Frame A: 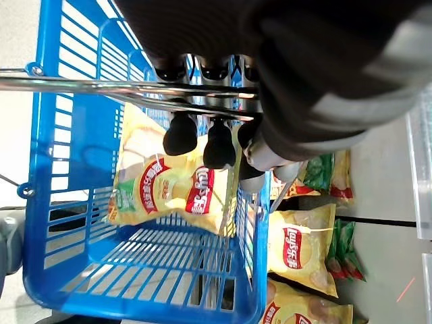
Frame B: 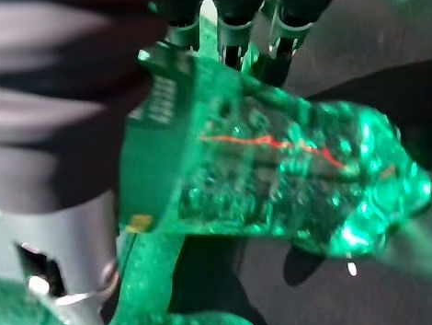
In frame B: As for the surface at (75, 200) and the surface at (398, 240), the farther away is the surface at (398, 240).
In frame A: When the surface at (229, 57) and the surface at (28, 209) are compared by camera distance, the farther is the surface at (28, 209).
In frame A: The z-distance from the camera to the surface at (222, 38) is seven centimetres.
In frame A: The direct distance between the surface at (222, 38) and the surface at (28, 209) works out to twenty-five centimetres.
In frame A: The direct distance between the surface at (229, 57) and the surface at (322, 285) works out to fifty centimetres.
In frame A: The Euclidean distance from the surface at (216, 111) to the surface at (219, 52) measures four centimetres.
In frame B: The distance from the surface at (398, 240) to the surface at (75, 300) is twelve centimetres.
